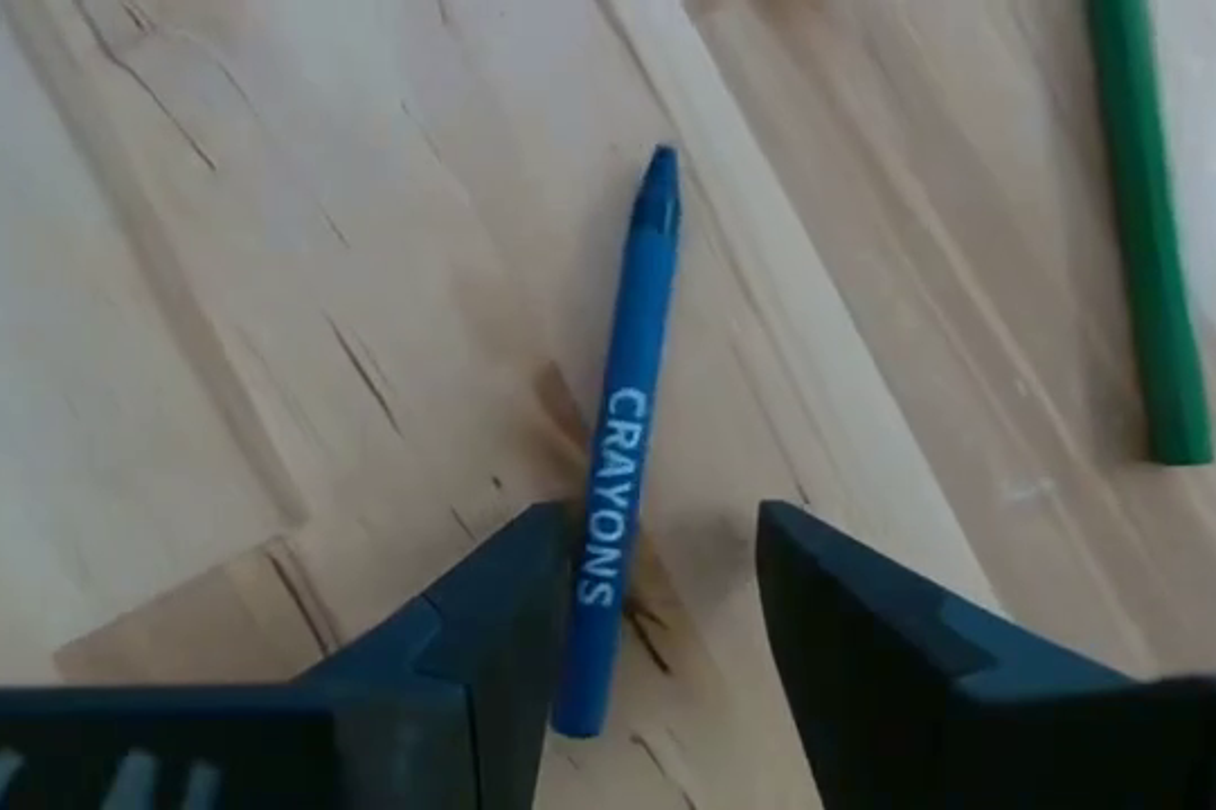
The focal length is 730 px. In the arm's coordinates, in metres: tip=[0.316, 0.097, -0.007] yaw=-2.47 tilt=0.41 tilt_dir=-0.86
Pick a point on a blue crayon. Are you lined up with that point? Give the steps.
Blue crayon: at (611, 451)
Where the gripper would land: (669, 528)
Error right in the image ≈ -0.008 m
Error up in the image ≈ 0.012 m
Image right, in the arm's axes = (cos(yaw), sin(yaw)) = (cos(-2.47), sin(-2.47)) = (-0.783, -0.622)
Image up, in the arm's axes = (-sin(yaw), cos(yaw)) = (0.622, -0.783)
Move = error right × image right + error up × image up = -0.008 × (-0.783, -0.622) + 0.012 × (0.622, -0.783) = (0.014, -0.004) m
Target = tip + move = (0.316, 0.097) + (0.014, -0.004) = (0.330, 0.093) m
Distance to move = √(0.014² + (-0.004)²) = 0.015 m
Lined up (within 0.02 m)? 0.015 < 0.02, so yes
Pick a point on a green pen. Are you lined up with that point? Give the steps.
Green pen: at (1142, 226)
Where the gripper would land: (669, 528)
Error right in the image ≈ 0.074 m
Error up in the image ≈ 0.046 m
Image right, in the arm's axes = (cos(yaw), sin(yaw)) = (cos(-2.47), sin(-2.47)) = (-0.783, -0.622)
Image up, in the arm's axes = (-sin(yaw), cos(yaw)) = (0.622, -0.783)
Move = error right × image right + error up × image up = 0.074 × (-0.783, -0.622) + 0.046 × (0.622, -0.783) = (-0.029, -0.082) m
Target = tip + move = (0.316, 0.097) + (-0.029, -0.082) = (0.287, 0.015) m
Distance to move = √((-0.029)² + (-0.082)²) = 0.087 m
Lined up (within 0.02 m)? 0.087 ≥ 0.02, so no
